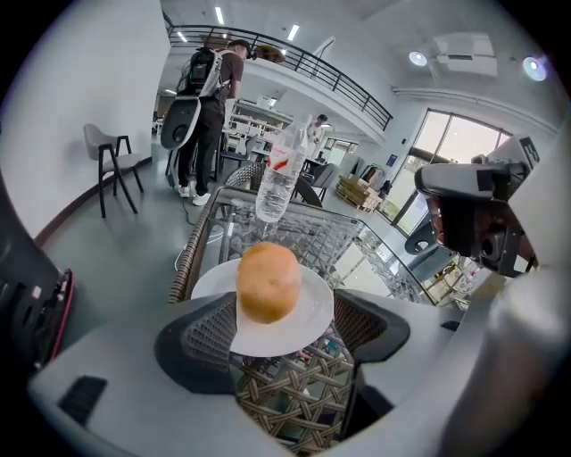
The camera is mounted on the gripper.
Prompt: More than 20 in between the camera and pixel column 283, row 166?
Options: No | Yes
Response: No

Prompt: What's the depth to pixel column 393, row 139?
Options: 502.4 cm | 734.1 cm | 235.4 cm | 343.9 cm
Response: 343.9 cm

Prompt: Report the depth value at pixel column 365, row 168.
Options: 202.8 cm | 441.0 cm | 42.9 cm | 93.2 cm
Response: 441.0 cm

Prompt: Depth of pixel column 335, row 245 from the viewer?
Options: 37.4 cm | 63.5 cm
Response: 37.4 cm

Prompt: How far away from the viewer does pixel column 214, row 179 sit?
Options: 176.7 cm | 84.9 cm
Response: 176.7 cm

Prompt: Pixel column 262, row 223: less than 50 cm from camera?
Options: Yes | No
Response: Yes

